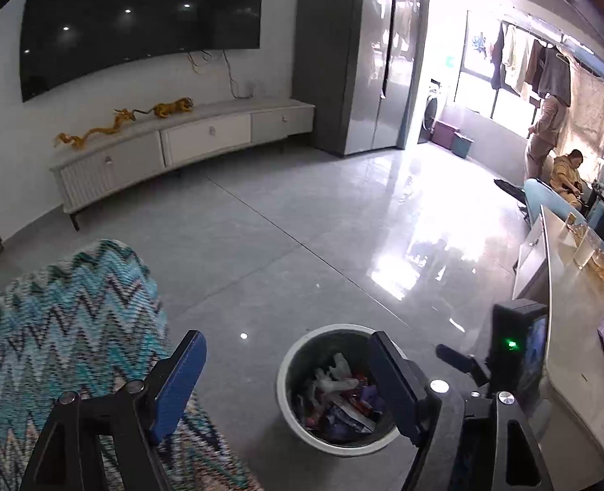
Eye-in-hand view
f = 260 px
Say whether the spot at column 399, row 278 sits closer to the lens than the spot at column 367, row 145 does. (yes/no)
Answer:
Yes.
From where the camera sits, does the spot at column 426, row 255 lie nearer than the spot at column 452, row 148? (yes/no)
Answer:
Yes.
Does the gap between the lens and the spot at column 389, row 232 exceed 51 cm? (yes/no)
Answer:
Yes.
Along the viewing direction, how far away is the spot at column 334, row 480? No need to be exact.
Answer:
41 cm.
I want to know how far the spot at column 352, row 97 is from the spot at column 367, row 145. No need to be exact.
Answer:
52 cm.
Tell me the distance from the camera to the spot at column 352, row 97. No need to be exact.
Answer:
159 cm.
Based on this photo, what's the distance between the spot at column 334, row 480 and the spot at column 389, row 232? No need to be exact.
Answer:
106 cm.
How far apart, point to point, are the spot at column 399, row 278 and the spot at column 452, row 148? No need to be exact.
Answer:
294 cm.
